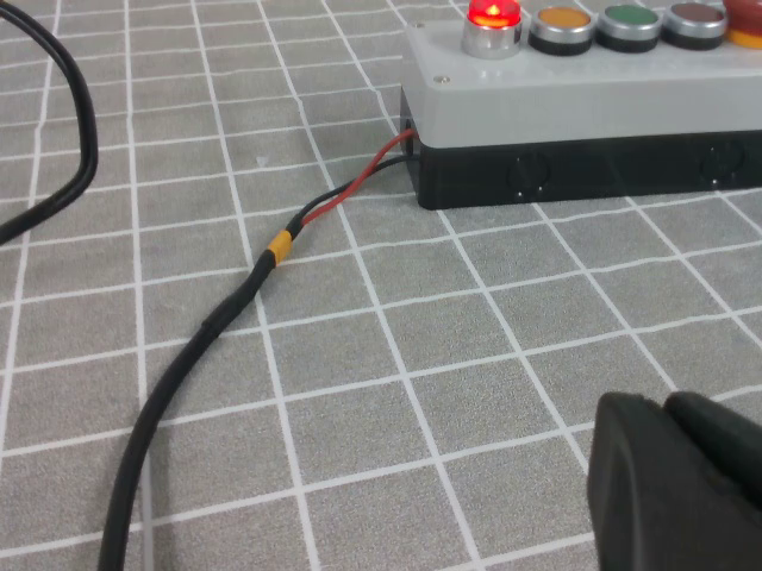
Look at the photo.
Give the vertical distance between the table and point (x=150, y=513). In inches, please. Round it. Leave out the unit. 0
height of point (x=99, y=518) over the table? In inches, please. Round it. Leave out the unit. 0
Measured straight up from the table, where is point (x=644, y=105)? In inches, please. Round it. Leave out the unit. 2
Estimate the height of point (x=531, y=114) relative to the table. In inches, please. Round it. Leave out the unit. 2
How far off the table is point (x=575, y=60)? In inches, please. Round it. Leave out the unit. 3
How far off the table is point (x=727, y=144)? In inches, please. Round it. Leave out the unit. 1
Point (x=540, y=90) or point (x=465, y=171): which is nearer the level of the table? point (x=465, y=171)
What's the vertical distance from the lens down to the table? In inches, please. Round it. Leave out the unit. 8
